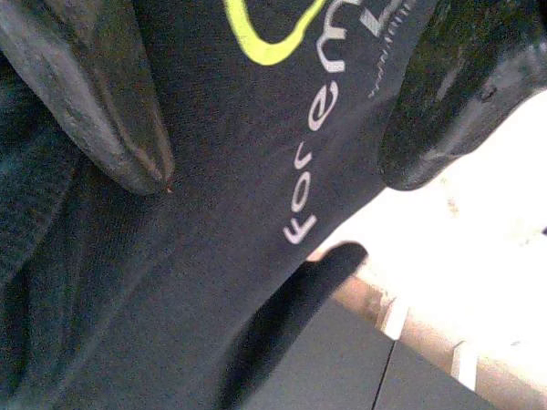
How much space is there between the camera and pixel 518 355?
87.9 cm

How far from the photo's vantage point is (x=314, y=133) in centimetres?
18.9

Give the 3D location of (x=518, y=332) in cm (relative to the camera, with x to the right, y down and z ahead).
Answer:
(58.3, 30.3, 85.7)

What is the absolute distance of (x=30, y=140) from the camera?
3.30 inches

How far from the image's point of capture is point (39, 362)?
3.76 inches

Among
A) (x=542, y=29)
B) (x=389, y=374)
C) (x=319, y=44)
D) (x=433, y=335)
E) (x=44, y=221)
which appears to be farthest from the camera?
(x=433, y=335)

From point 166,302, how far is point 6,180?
0.063m

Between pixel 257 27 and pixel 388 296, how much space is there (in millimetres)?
918

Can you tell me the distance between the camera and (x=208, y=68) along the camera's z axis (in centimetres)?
10.5

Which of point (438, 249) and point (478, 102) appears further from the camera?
point (438, 249)

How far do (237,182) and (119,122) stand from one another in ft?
0.233

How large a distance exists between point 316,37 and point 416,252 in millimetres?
806

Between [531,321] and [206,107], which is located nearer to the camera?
[206,107]

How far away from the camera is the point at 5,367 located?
8.9cm

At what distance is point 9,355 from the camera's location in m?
0.090

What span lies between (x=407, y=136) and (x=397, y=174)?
0.037 ft

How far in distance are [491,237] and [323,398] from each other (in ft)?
1.642

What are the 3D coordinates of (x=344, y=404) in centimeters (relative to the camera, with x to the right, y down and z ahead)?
(11.3, 32.0, 57.5)

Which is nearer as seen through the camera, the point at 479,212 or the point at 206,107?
the point at 206,107

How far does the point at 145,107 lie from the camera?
79mm

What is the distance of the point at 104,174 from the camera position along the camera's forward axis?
8.6 cm

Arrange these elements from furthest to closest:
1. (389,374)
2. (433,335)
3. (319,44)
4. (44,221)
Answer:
(433,335)
(389,374)
(319,44)
(44,221)

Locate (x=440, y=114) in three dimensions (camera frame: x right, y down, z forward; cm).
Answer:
(3.2, -1.7, 6.9)
